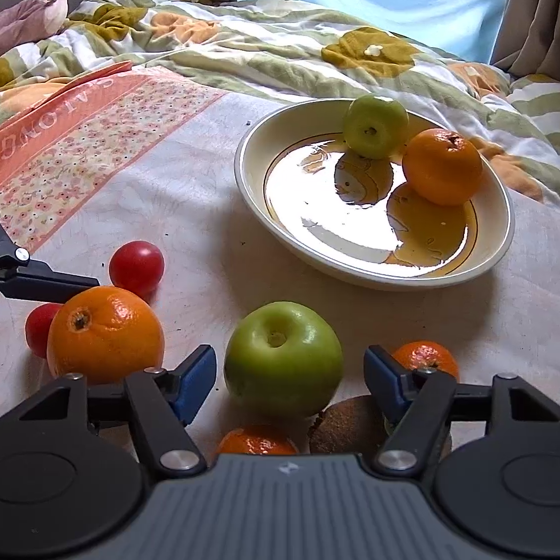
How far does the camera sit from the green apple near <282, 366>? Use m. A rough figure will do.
0.12
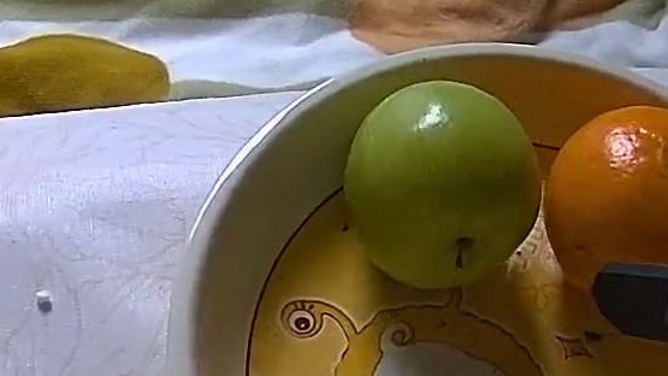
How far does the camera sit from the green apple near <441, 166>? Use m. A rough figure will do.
0.22
